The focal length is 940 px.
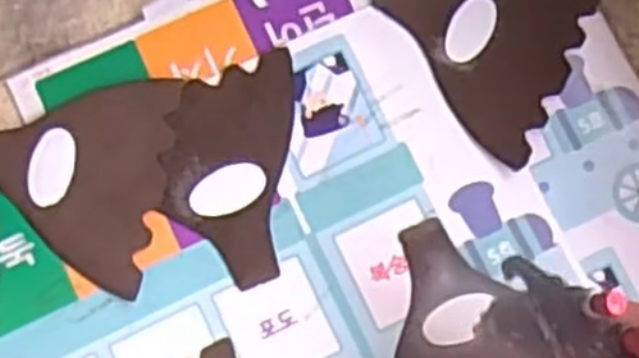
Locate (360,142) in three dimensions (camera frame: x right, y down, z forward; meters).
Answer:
(0.027, -0.024, 0.610)

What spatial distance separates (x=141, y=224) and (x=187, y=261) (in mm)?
37

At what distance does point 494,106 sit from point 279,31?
0.149 meters

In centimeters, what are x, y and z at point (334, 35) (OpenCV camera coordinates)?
(1.0, -9.5, 61.6)

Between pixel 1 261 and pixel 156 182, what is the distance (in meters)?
0.109

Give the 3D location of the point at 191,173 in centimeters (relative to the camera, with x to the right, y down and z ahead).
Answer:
(-8.2, -0.4, 60.0)

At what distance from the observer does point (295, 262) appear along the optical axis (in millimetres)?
598

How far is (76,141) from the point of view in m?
0.601

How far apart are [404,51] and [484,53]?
0.053m

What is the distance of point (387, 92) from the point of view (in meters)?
0.613

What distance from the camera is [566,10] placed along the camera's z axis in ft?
2.045

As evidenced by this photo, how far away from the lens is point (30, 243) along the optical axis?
59.9 centimetres

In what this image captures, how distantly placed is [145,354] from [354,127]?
0.640 feet

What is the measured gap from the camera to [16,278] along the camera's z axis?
596 millimetres

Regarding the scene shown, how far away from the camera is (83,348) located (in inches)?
23.11

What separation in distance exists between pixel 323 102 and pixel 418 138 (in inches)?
2.60

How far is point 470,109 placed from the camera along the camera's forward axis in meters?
0.610

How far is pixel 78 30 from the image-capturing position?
24.62 inches
